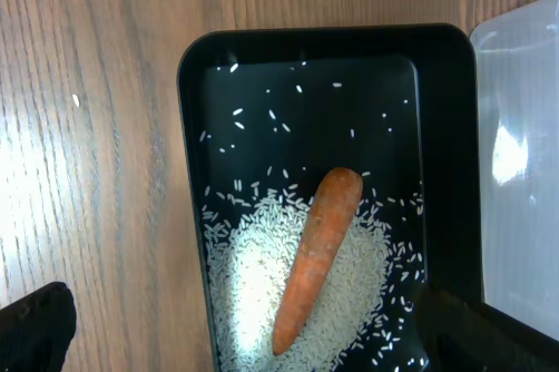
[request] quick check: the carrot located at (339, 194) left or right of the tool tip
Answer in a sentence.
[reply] The lateral correction needed for the carrot located at (339, 194) is to the right.
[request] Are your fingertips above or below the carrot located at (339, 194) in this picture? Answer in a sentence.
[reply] In the picture, the fingertips are below the carrot located at (339, 194).
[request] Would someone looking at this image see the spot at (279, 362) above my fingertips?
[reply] No.
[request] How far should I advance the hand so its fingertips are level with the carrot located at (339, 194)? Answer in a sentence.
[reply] Looking down the gripper's axis, the fingertips are behind the carrot located at (339, 194) by 123 mm.
